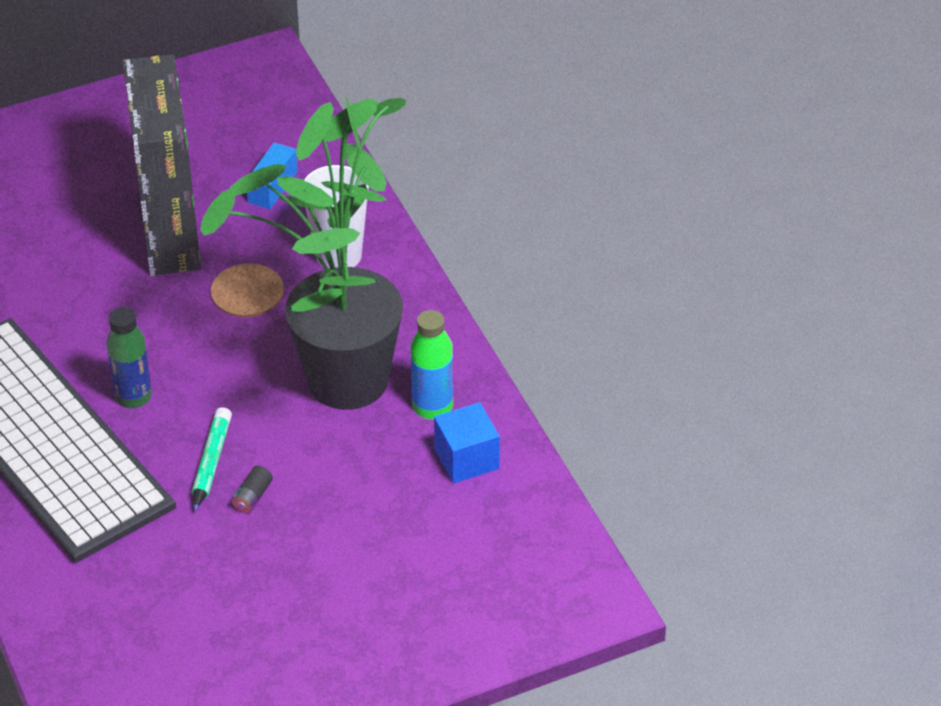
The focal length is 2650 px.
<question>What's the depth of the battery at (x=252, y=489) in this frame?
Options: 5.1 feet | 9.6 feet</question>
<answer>9.6 feet</answer>
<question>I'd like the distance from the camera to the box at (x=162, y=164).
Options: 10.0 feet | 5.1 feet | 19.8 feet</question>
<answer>10.0 feet</answer>
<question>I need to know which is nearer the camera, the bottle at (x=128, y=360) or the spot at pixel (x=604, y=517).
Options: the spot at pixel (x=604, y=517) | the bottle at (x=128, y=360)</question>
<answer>the bottle at (x=128, y=360)</answer>
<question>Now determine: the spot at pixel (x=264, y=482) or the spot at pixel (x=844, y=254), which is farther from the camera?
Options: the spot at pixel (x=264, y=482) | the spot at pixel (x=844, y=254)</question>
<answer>the spot at pixel (x=844, y=254)</answer>
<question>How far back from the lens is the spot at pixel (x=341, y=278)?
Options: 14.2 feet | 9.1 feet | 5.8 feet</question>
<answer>9.1 feet</answer>
